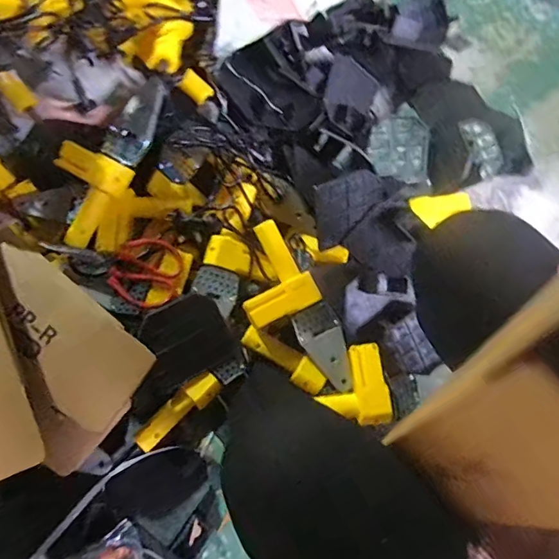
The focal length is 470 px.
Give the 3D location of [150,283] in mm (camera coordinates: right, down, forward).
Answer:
(-203, 7, 745)

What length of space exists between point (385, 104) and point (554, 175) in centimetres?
36.7

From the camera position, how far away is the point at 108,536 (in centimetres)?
65.6

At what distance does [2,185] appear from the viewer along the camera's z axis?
0.825 m

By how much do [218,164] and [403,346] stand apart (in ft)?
1.361

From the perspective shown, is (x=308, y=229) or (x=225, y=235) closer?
(x=225, y=235)

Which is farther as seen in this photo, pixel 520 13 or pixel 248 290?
pixel 520 13

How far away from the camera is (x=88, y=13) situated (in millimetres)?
657

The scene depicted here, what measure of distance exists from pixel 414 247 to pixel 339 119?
0.288 meters

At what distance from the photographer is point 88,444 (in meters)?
0.624

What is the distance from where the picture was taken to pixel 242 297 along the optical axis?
2.819ft

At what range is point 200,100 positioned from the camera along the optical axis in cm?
75.7

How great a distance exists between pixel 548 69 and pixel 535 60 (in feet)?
0.111

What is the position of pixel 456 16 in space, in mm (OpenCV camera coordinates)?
(391, -582, 1049)

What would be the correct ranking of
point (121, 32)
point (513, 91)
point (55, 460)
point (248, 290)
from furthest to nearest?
point (513, 91) > point (248, 290) > point (121, 32) > point (55, 460)

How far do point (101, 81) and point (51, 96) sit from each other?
85 millimetres

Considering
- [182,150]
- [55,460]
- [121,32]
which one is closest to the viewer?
[55,460]

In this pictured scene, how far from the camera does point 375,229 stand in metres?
0.797

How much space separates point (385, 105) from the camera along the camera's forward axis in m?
1.027

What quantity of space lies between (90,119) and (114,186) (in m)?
0.138

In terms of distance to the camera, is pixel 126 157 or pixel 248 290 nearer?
pixel 126 157

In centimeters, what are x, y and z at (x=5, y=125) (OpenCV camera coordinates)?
(-45.0, -25.3, 77.9)

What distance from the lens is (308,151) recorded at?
0.845 metres
